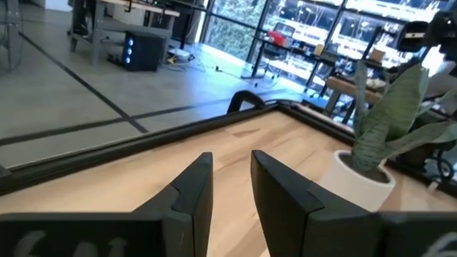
teleop check: sideways distance from claw to the green plant leaf seen at (368, 149) (cm)? Leave out the unit. Use signs: + is left.
Answer:
-22.9
Please say distance from gripper finger tip until the white pot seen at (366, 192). Report lengths in cm. Leave out the unit.
Answer:
35.6
Along the line the hand is pointing, how far ahead of the fingertips does the green plant leaf seen at (368, 149) lie (cm)? Leave out the unit.
Answer:
24.3
